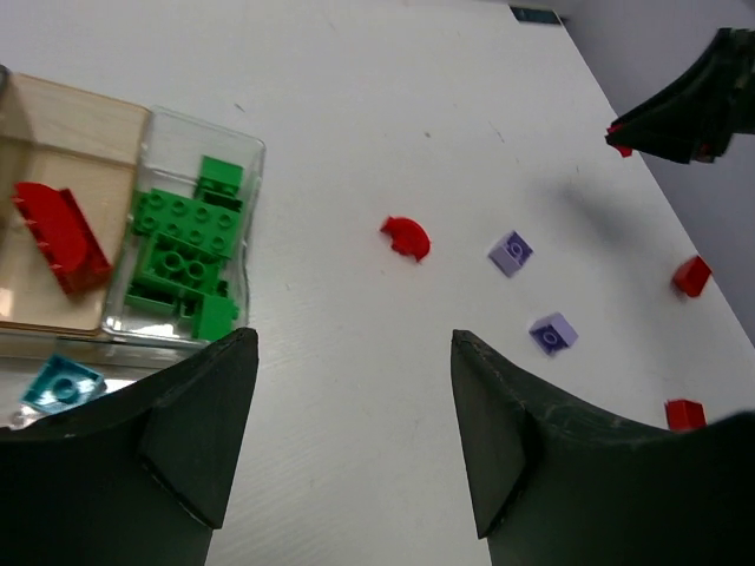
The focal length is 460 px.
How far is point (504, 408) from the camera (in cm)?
9.0
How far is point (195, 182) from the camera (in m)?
0.376
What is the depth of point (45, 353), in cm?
27.9
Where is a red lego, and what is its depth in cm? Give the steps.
Position in the image: (56, 223)
Opposite edges: (34, 183), (91, 286)
Size in pixels = sqrt((91 - 34)**2 + (286 - 183)**2) = 118 px
True size ~ 6.9 cm
Distance from the camera = focal length * true size / size in pixels = 460 * 6.9 / 118 = 26.9 cm
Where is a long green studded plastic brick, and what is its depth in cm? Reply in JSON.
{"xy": [208, 226], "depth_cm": 31.9}
